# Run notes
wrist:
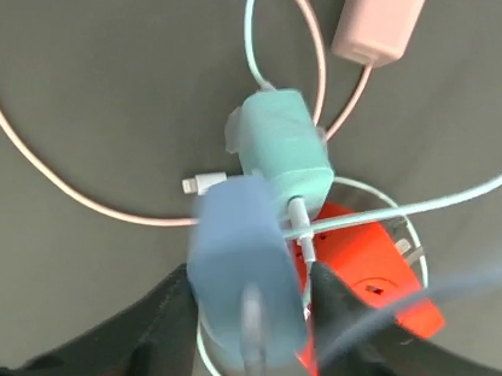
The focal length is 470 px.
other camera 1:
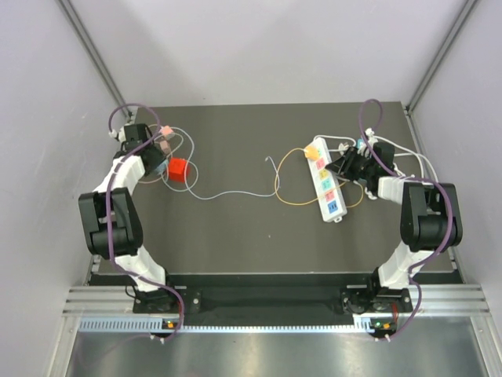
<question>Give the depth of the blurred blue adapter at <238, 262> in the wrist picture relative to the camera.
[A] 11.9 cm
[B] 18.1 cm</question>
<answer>A</answer>
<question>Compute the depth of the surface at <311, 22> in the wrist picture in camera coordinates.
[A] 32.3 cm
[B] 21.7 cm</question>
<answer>B</answer>
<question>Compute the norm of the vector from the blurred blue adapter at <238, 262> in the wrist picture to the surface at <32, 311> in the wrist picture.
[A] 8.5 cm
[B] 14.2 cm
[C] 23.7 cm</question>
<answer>B</answer>
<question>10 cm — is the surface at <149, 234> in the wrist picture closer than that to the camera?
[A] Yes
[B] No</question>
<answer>B</answer>
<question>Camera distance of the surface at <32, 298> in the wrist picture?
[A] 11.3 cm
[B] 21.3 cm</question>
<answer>B</answer>
